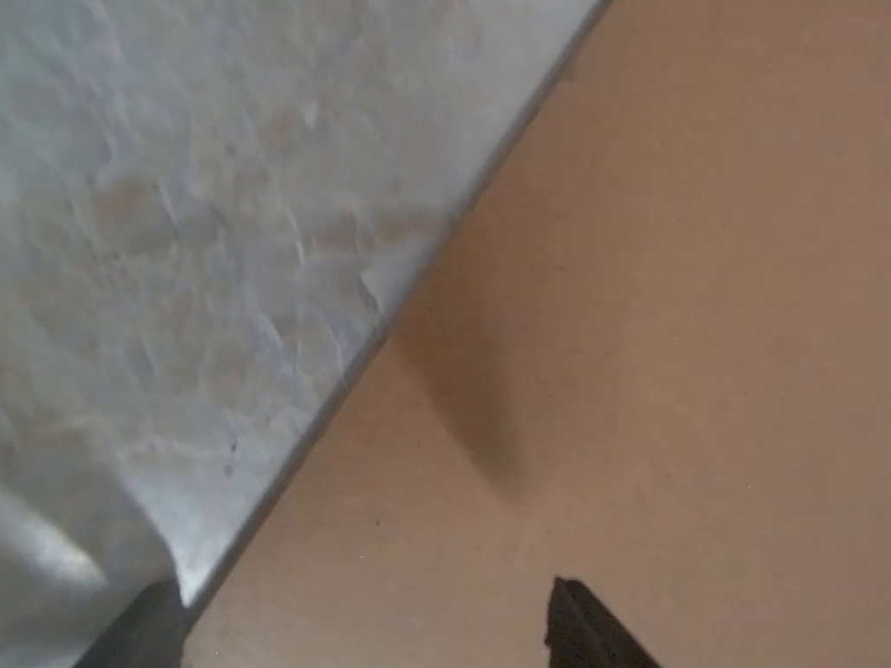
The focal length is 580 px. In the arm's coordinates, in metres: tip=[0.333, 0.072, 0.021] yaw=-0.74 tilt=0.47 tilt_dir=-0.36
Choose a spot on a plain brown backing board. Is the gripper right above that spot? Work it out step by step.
Plain brown backing board: at (781, 265)
Where the gripper would land: (338, 562)
Gap right in the picture ≈ 0.104 m
Gap up in the picture ≈ 0.039 m
Picture right, in the arm's axes = (cos(yaw), sin(yaw)) = (cos(-0.74), sin(-0.74)) = (0.738, -0.674)
Picture up, in the arm's axes = (-sin(yaw), cos(yaw)) = (0.674, 0.738)
Move = gap right × picture right + gap up × picture up = 0.104 × (0.738, -0.674) + 0.039 × (0.674, 0.738) = (0.103, -0.041) m
New position = tip + move = (0.333, 0.072) + (0.103, -0.041) = (0.436, 0.031) m
Distance to move = √(0.103² + (-0.041)²) = 0.111 m
Lined up (within 0.02 m)? 0.111 ≥ 0.02, so no
